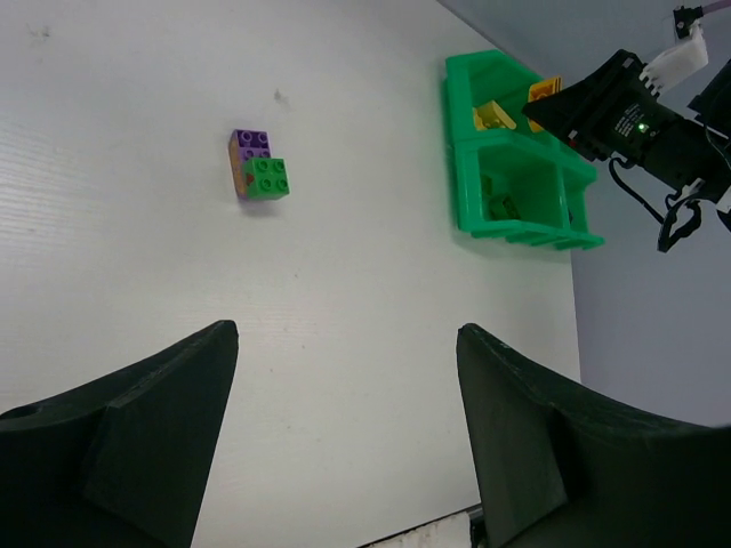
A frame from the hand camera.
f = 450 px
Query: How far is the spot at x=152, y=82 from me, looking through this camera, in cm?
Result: 35.6 centimetres
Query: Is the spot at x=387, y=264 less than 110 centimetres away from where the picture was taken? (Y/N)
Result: Y
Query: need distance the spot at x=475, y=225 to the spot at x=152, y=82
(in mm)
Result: 384 millimetres
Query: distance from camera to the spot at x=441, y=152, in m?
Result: 0.597 metres
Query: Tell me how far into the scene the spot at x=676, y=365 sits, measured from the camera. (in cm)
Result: 72.2 centimetres
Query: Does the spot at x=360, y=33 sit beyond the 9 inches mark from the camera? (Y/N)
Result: Y
